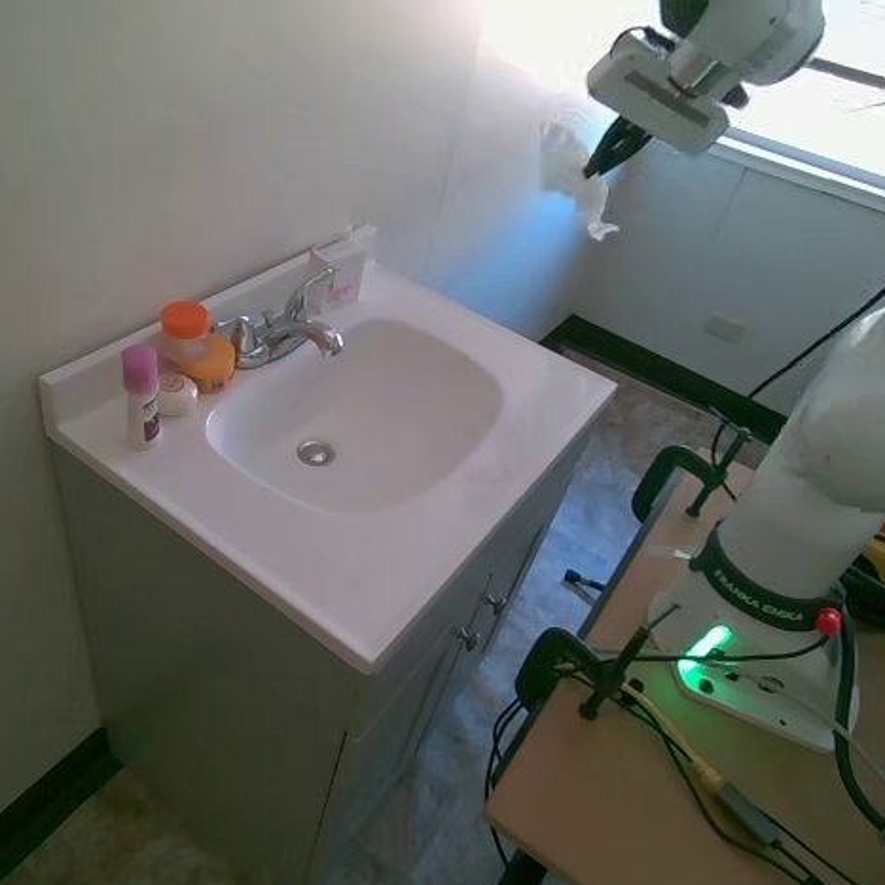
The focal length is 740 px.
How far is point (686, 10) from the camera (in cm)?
75.9
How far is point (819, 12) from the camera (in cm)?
75.7
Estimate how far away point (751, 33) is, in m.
0.759
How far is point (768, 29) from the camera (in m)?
0.754
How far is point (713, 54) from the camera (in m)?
0.796
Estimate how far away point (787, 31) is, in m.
0.754
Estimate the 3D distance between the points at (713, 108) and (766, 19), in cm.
18.7
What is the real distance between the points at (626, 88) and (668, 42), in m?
0.063
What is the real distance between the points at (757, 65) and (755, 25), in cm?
4.2
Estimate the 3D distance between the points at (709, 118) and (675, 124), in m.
0.043
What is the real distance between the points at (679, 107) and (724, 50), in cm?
16.6
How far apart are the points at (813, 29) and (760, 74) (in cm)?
5.7
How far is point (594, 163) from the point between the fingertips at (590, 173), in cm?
2.3
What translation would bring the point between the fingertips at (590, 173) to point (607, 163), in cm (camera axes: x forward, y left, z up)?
-2.7, -1.5, 0.3
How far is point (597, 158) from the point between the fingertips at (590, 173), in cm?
3.2
